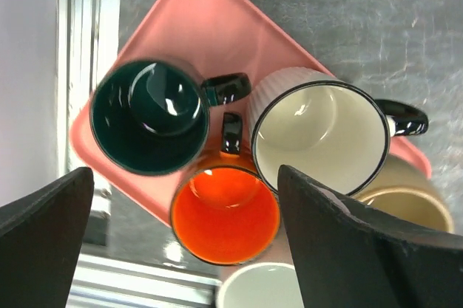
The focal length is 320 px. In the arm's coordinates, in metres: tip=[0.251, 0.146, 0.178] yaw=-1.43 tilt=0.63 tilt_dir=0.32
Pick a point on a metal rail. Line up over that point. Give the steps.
Metal rail: at (83, 42)
Going straight down, the gripper lands at: (200, 124)
Error right in the picture ≈ -0.126 m
Error up in the picture ≈ 0.060 m
Picture right, in the arm's axes = (cos(yaw), sin(yaw)) = (cos(-1.43), sin(-1.43)) = (0.140, -0.990)
Picture up, in the arm's axes = (-sin(yaw), cos(yaw)) = (0.990, 0.140)
Move = error right * picture right + error up * picture up = -0.126 * (0.140, -0.990) + 0.060 * (0.990, 0.140) = (0.042, 0.133) m
Goal = tip + move = (0.251, 0.146) + (0.042, 0.133) = (0.293, 0.279) m
Length of the move = sqrt(0.042^2 + 0.133^2) = 0.139 m
Lined up already (within 0.02 m)? 0.139 >= 0.02, so no
